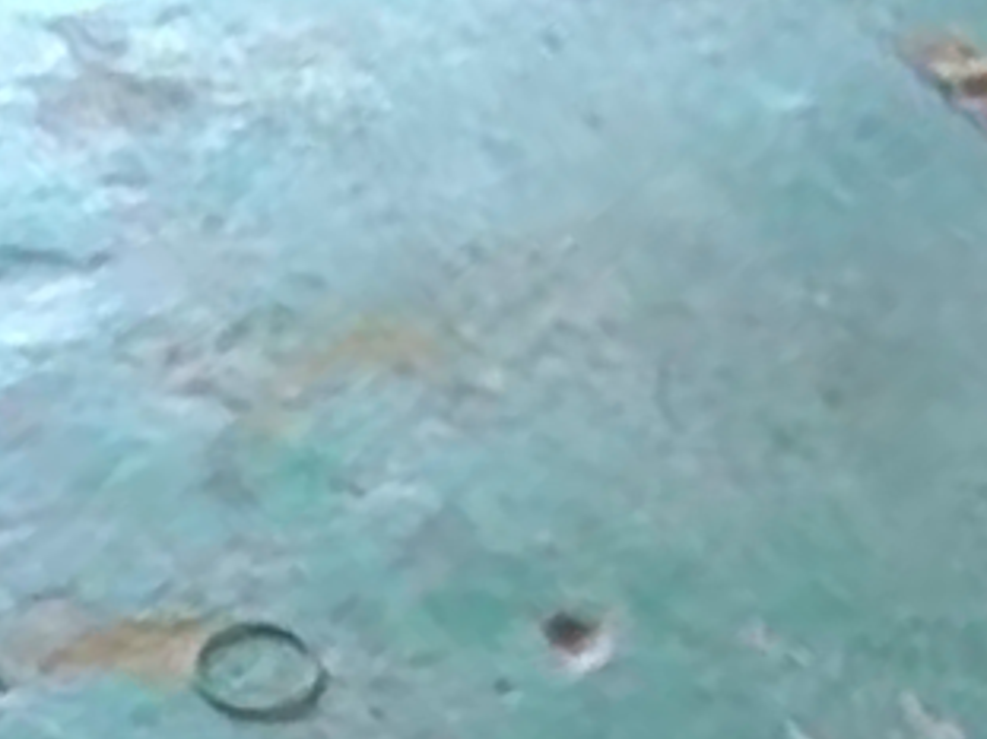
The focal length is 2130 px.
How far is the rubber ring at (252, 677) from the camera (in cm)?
132.2
